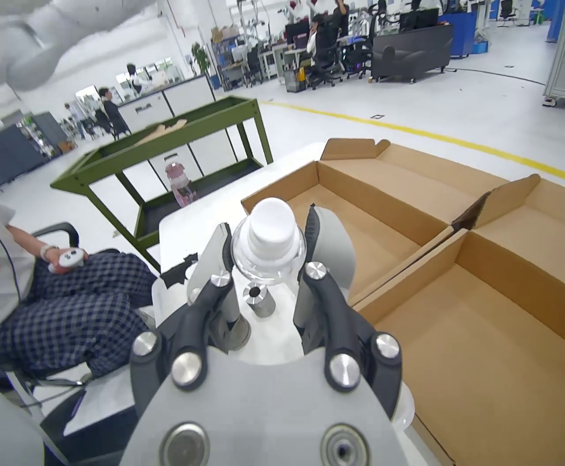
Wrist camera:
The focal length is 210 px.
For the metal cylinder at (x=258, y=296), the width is 3.4 cm.
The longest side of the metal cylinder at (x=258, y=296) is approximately 6.0 cm.
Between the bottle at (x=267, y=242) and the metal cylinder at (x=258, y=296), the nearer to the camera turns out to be the bottle.
